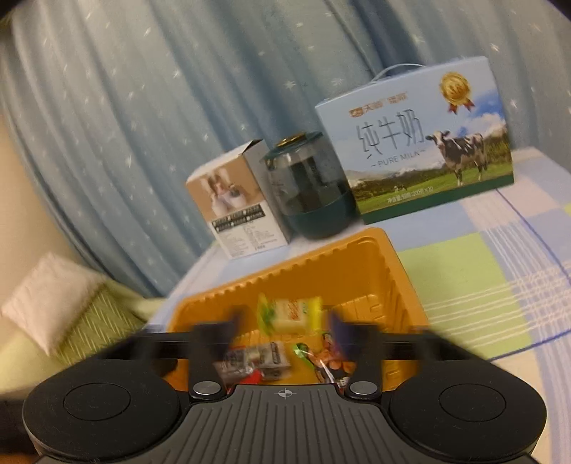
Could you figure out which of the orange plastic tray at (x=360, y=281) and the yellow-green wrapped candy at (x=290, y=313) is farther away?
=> the orange plastic tray
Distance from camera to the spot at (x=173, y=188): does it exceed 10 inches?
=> yes
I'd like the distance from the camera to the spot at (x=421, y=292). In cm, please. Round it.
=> 26 centimetres
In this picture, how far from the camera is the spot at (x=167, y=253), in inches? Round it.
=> 39 inches
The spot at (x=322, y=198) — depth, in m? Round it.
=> 0.40 metres
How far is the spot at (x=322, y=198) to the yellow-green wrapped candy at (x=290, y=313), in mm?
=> 286 millimetres
